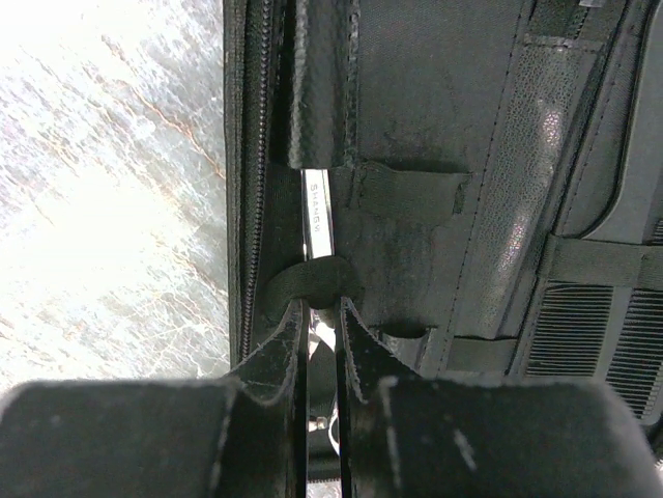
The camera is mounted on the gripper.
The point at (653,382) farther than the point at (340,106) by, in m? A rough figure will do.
0.06 m
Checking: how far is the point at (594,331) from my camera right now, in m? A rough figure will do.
0.18 m
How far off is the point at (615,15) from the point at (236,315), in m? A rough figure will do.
0.17 m
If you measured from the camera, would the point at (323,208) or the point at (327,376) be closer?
The point at (323,208)
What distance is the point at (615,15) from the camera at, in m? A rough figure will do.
0.14 m
